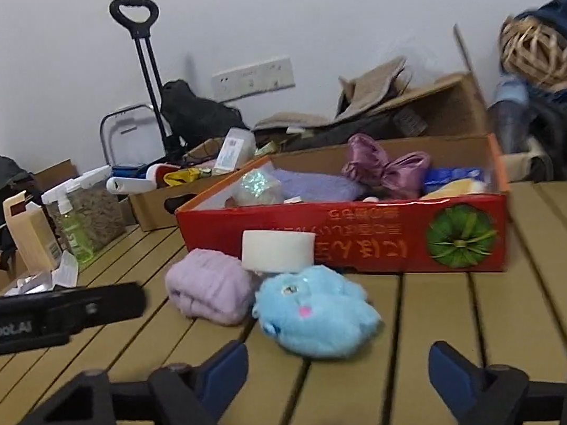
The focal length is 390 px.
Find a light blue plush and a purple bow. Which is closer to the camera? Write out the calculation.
Light blue plush: at (316, 313), depth ~ 25.4 cm
Purple bow: at (368, 166), depth ~ 47.1 cm
Compare the depths: 25.4 < 47.1
Answer: light blue plush
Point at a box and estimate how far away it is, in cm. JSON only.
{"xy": [438, 235], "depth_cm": 30.7}
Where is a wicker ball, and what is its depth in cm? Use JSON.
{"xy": [535, 53], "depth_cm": 72.3}
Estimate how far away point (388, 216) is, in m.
0.311
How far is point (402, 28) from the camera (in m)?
0.896
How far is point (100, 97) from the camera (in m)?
1.122
